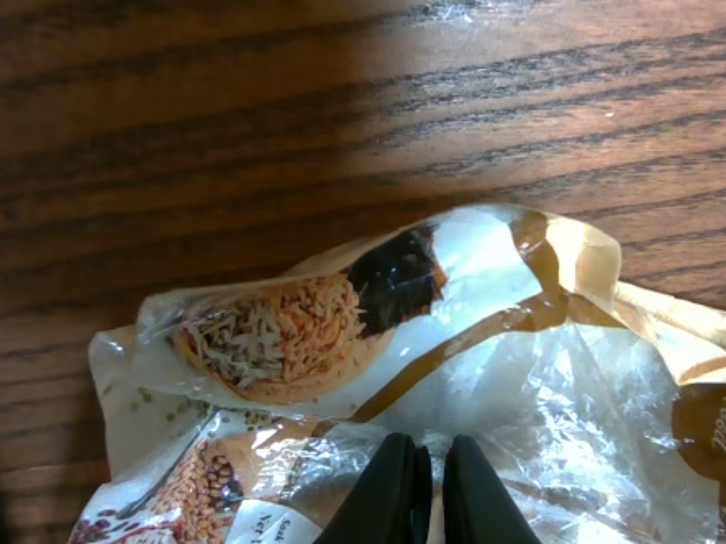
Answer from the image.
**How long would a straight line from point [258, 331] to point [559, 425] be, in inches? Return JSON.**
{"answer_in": 2.2}

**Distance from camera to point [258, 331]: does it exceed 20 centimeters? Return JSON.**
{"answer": false}

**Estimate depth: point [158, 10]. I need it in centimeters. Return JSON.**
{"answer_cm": 7.7}

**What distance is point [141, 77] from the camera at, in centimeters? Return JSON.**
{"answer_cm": 8.0}

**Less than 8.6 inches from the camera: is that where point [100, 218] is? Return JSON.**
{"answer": true}

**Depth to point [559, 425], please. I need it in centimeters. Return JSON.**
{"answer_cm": 9.3}

